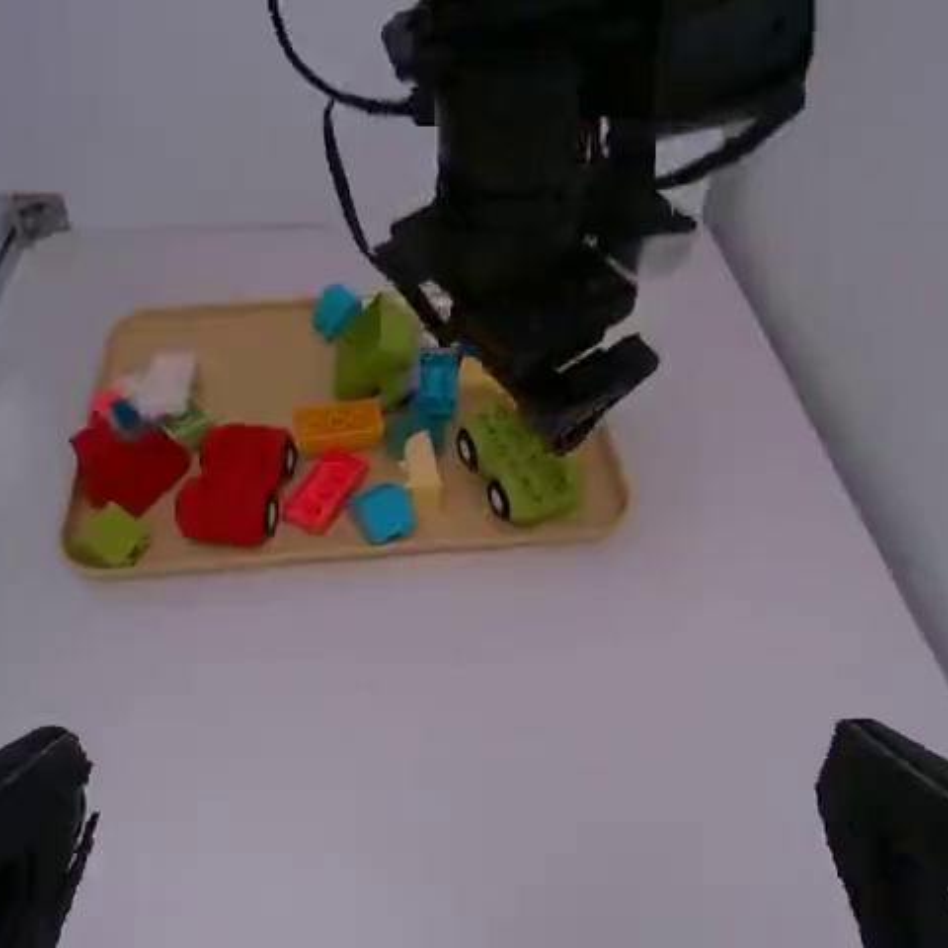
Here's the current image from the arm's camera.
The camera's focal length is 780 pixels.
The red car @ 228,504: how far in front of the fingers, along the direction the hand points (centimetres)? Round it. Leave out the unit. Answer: 37
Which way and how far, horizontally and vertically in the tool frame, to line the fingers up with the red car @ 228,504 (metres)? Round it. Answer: left 0.15, down 0.16
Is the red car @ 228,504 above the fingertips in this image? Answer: yes
